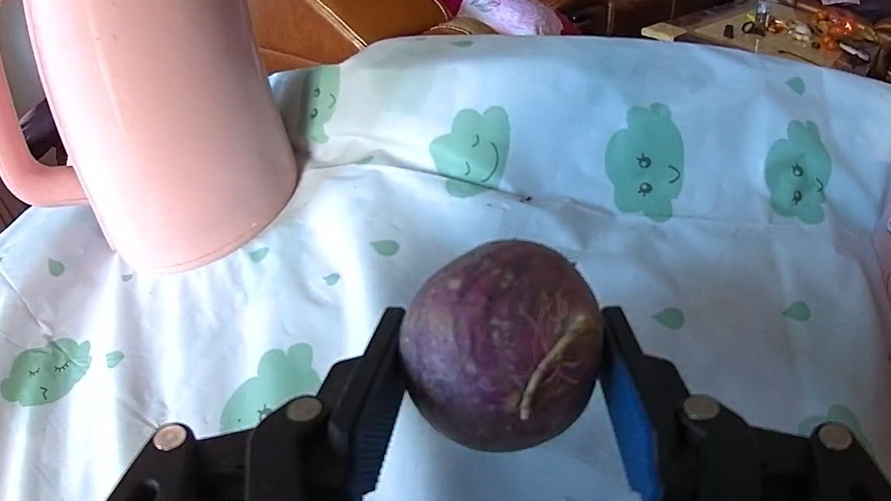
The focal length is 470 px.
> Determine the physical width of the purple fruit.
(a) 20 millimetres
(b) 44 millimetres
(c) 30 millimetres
(b)
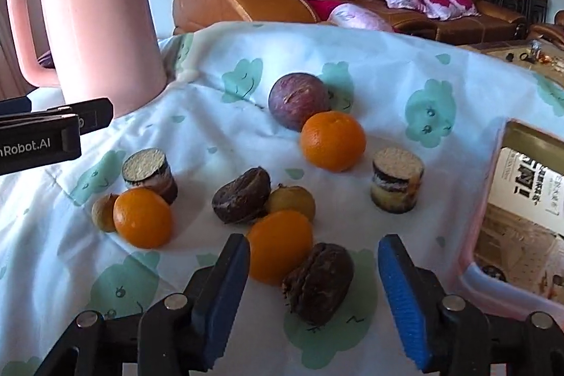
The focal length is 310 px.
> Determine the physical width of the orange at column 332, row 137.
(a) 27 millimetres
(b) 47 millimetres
(b)
